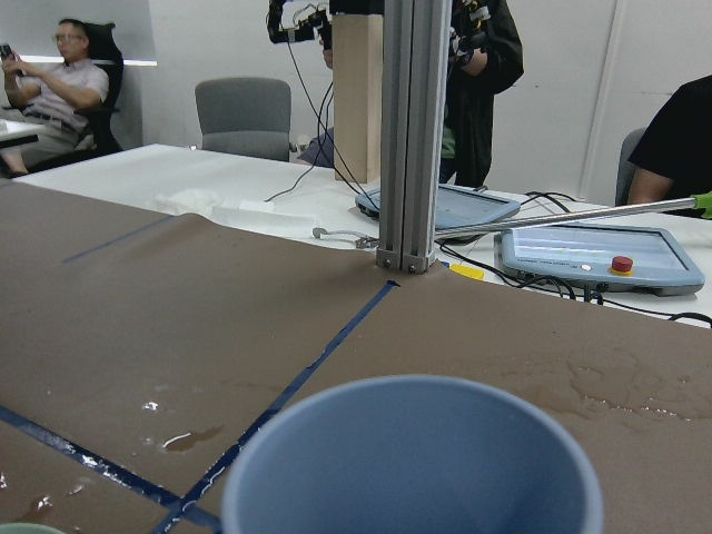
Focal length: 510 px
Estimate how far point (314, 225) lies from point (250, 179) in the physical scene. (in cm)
39.0 cm
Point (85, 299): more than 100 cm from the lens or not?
no
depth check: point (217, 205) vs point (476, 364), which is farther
point (217, 205)
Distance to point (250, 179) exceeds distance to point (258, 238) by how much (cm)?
63.6 cm
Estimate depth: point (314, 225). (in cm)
104.7 cm
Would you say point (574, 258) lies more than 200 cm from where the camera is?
no
